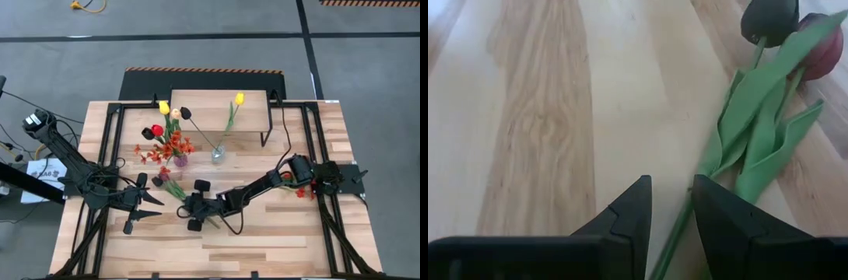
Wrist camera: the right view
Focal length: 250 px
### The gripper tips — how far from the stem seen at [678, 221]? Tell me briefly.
Measured from the fingertips, the stem seen at [678, 221] is 16 millimetres away.

